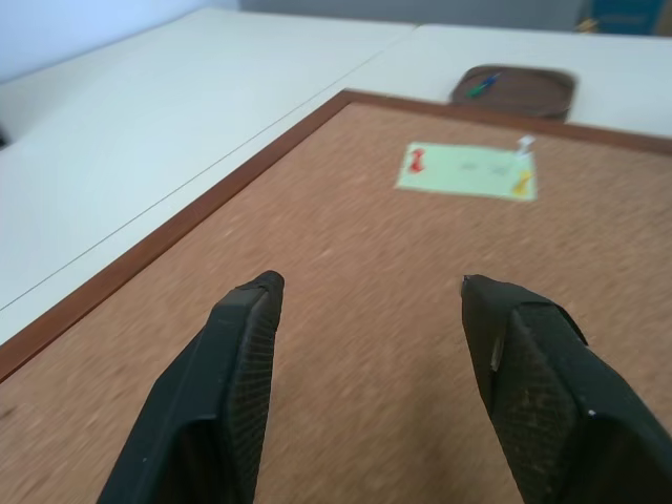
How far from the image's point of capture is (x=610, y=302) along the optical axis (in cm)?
16.9

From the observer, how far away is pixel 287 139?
0.302 m

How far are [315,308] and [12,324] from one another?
0.163 metres

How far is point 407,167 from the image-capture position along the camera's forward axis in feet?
0.854

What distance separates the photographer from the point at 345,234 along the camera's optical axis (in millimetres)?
218

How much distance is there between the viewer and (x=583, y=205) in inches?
8.57

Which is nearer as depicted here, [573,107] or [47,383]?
[47,383]

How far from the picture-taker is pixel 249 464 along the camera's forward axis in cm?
7.0

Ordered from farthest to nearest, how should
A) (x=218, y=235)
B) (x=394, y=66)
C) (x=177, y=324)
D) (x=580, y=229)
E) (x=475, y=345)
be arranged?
(x=394, y=66)
(x=218, y=235)
(x=580, y=229)
(x=177, y=324)
(x=475, y=345)

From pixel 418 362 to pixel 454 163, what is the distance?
14.8cm

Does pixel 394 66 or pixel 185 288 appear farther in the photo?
pixel 394 66

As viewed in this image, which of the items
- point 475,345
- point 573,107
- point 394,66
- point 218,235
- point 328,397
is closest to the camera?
point 475,345

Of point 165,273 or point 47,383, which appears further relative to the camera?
point 165,273

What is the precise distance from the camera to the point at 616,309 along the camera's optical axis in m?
0.167

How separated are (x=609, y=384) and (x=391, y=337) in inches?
4.35

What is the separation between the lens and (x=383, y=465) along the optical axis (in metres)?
0.131

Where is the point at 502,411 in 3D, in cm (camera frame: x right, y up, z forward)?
(3.2, -3.0, 7.8)

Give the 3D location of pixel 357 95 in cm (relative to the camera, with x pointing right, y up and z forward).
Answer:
(1.7, 13.6, 35.1)

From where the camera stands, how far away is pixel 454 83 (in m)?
0.388

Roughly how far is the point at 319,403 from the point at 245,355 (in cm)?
9.0

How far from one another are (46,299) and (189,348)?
206 mm

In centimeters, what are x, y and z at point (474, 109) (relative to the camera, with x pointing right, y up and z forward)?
(10.3, 10.9, 30.9)

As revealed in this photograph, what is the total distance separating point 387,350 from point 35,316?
18.7 cm
